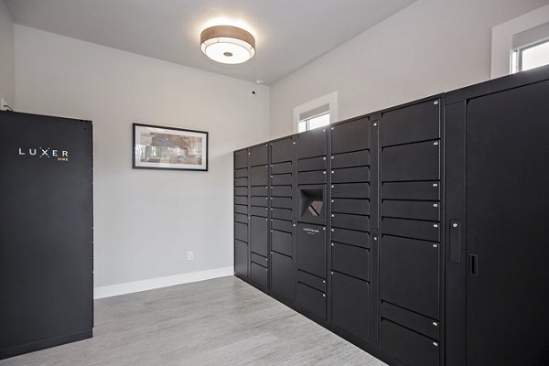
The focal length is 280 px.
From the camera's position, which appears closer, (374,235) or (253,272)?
(374,235)

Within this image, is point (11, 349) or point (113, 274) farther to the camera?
point (113, 274)

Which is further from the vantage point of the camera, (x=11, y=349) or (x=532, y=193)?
(x=11, y=349)

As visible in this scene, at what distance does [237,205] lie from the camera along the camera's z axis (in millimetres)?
4262

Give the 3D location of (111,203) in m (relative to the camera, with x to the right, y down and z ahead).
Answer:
(-1.97, 0.25, 3.41)

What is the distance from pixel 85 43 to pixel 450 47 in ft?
12.3

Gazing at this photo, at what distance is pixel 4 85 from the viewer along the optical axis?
257cm

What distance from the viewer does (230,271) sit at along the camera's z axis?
4273 millimetres

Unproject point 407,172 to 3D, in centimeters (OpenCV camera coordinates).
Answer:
(91, -7, 193)

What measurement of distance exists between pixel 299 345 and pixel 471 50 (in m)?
2.67

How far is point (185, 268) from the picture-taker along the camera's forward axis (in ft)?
12.8

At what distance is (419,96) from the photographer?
97.5 inches

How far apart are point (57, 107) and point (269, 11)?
2528mm

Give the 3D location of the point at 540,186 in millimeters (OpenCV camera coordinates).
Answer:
(1291, 16, 1375)

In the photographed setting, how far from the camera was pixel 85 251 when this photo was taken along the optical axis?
244 centimetres

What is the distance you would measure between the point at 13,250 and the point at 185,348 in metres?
1.54

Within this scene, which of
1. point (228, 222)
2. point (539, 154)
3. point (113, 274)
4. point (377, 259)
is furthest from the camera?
point (228, 222)

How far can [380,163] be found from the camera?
212cm

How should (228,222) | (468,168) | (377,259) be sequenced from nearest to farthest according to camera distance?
(468,168) < (377,259) < (228,222)

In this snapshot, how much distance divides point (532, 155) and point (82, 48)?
4.19 m

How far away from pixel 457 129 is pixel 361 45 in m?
1.78

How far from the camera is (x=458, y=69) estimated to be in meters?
2.20

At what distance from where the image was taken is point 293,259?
3066mm
